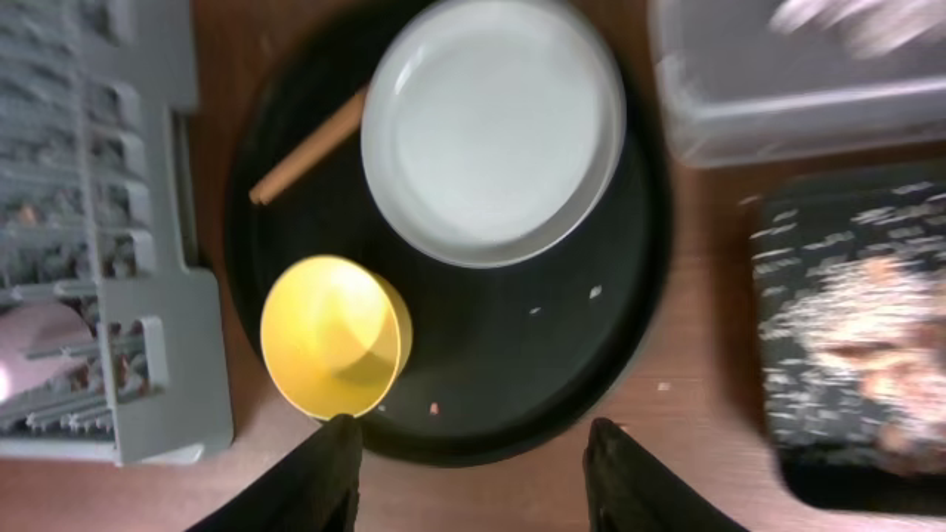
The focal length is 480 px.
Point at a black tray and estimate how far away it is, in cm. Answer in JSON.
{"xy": [523, 342], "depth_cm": 35.4}
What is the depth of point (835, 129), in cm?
29.2
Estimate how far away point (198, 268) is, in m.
0.433
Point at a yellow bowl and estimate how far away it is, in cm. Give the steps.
Position in the image: (336, 333)
Endpoints: (267, 298), (395, 378)
Apparent size = √((395 - 267)² + (378 - 298)²) = 151 px
Actual size ≈ 11.6 cm
Distance = focal length × actual size / apparent size = 480 × 11.6 / 151 = 36.9 cm
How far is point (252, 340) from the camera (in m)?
0.421
